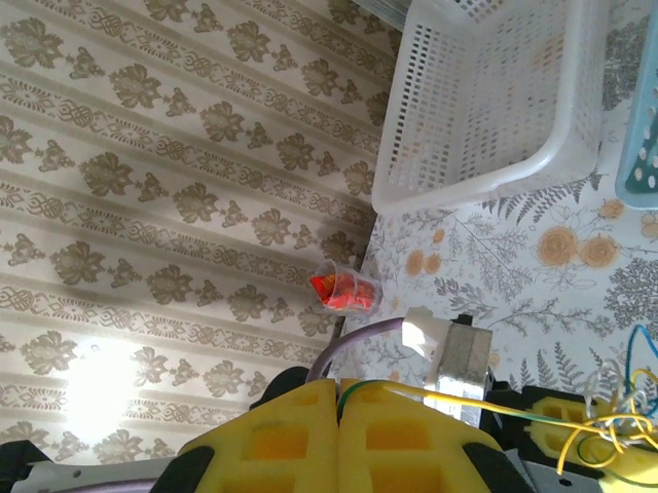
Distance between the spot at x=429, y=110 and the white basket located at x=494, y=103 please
8.4 cm
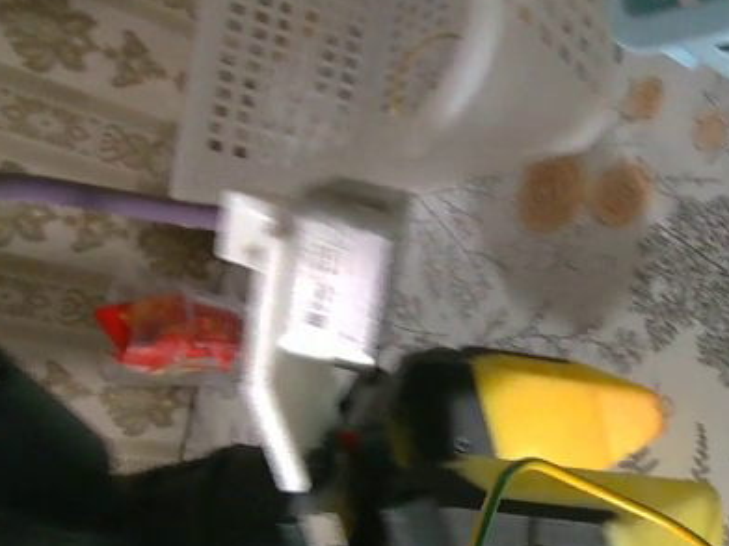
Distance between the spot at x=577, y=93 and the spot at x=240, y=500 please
18.9 cm
